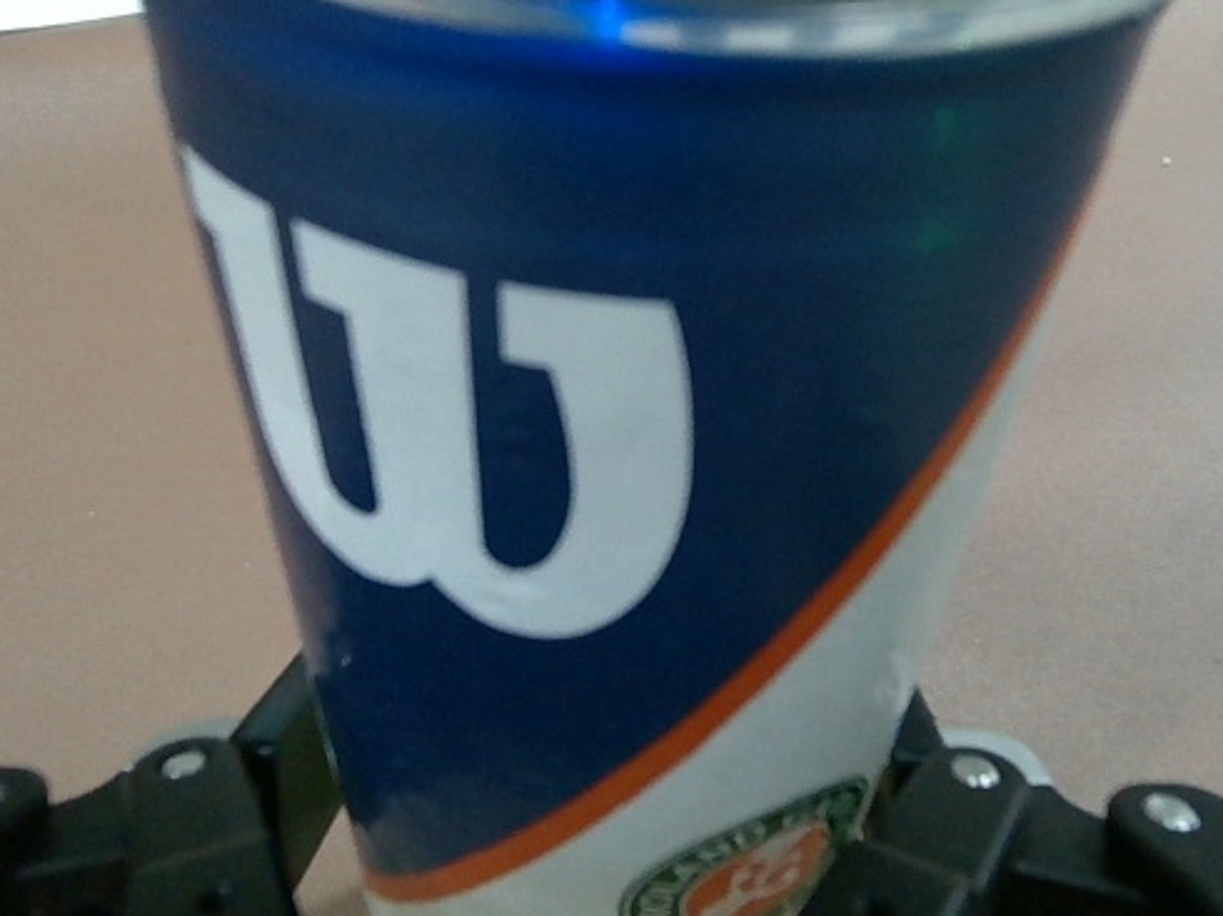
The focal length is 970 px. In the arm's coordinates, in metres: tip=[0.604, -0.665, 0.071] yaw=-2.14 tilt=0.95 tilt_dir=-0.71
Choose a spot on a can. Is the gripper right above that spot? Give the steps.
Can: at (615, 345)
Spot straight below the gripper: (564, 858)
Offset right in the image ≈ -0.013 m (measured in the arm's xy plane; from this camera angle, the point appears right of the landing spot)
Offset up in the image ≈ -0.032 m (measured in the arm's xy plane; from this camera angle, the point appears above the landing spot)
Image right, in the arm's axes = (cos(yaw), sin(yaw)) = (cos(-2.14), sin(-2.14)) = (-0.539, -0.842)
Image up, in the arm's axes = (-sin(yaw), cos(yaw)) = (0.842, -0.539)
Move = offset right × image right + offset up × image up = -0.013 × (-0.539, -0.842) + (-0.032) × (0.842, -0.539) = (-0.020, 0.028) m
Target = tip + move = (0.604, -0.665) + (-0.020, 0.028) = (0.584, -0.637) m
Distance to move = √((-0.020)² + 0.028²) = 0.034 m
Lined up (within 0.02 m)? 0.034 ≥ 0.02, so no
